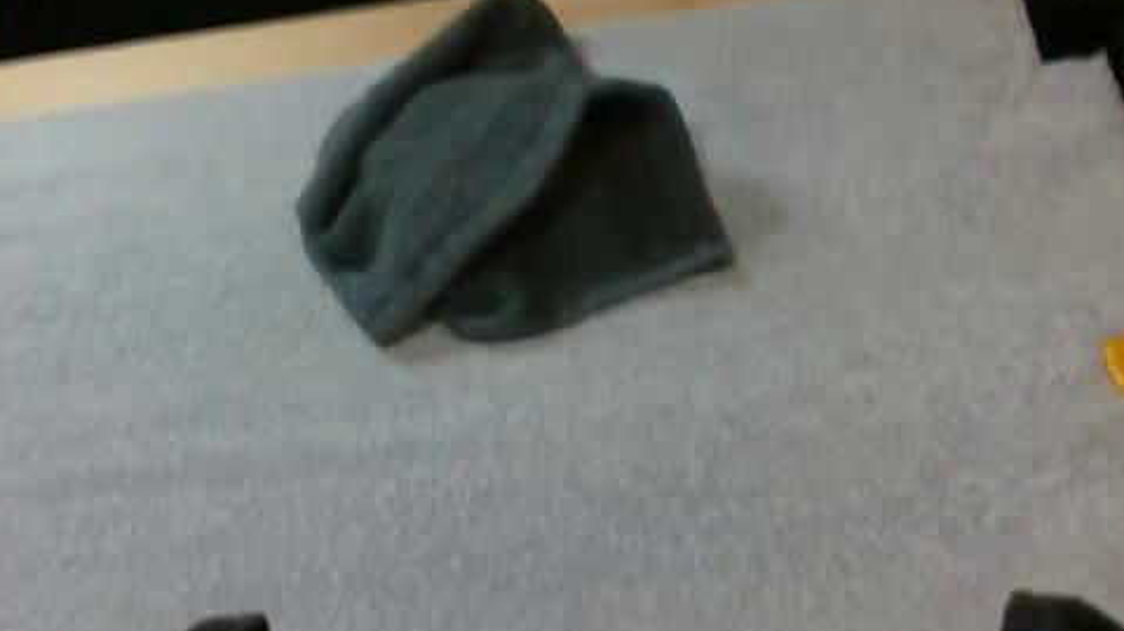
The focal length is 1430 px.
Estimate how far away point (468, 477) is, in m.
0.566
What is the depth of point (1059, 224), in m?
0.584
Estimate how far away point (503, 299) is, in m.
0.586
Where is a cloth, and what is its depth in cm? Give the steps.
Position in the image: (505, 193)
Endpoints: (306, 242), (674, 106)
Span in the image = √((674 − 306)² + (242 − 106)²) = 392 px
Physical span ≈ 17.2 cm
Distance from the camera = focal length × physical span / span in the image = 1430 × 17.2 / 392 = 62.7 cm
